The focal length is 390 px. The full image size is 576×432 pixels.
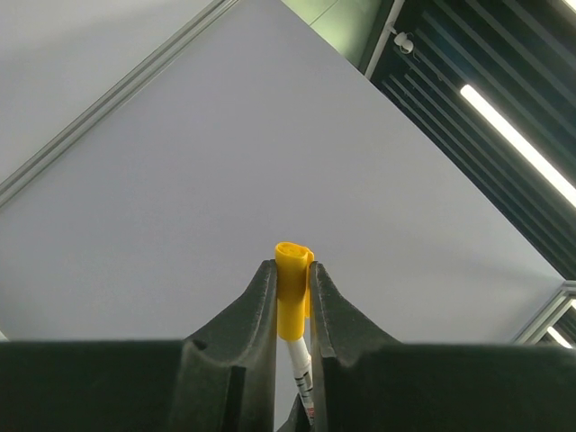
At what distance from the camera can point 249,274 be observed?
85.9 centimetres

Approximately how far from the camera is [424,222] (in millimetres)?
871

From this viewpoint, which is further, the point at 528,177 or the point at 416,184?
the point at 528,177

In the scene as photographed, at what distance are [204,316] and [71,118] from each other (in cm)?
53.2

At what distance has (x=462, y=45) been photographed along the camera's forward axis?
2.28m

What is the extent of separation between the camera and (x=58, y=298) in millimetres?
854

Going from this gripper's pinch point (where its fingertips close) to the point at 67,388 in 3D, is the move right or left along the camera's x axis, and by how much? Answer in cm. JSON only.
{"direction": "left", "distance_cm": 2.1}

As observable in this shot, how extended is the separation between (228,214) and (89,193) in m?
0.32

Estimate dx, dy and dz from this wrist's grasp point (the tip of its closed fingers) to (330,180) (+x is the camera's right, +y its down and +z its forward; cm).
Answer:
(9.5, -10.2, 73.8)

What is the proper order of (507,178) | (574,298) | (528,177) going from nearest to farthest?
1. (574,298)
2. (528,177)
3. (507,178)

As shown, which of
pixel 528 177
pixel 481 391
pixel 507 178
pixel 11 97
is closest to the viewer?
pixel 481 391

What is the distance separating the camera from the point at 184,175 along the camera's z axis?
0.89m

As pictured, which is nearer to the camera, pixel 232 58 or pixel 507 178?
pixel 232 58

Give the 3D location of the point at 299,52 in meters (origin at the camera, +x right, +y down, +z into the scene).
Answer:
(0.028, -0.392, 0.931)

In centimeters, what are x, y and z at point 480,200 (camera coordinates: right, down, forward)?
(44.6, -3.7, 87.8)

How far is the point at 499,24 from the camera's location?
1964 millimetres

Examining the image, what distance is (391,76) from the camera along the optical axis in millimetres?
3015

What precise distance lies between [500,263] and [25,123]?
105.5 cm

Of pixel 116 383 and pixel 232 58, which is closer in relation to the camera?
pixel 116 383

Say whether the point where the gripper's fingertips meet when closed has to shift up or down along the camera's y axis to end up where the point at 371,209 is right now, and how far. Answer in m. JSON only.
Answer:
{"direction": "up", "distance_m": 0.036}

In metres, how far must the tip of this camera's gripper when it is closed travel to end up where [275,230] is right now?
0.72

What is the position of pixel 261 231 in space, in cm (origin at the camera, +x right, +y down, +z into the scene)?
(-5.9, 3.5, 87.2)

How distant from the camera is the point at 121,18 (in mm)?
765

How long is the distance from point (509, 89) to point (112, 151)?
7.386 ft

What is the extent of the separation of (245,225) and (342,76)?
422 mm

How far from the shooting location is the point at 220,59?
3.047ft

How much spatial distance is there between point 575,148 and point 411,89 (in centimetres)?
120.9
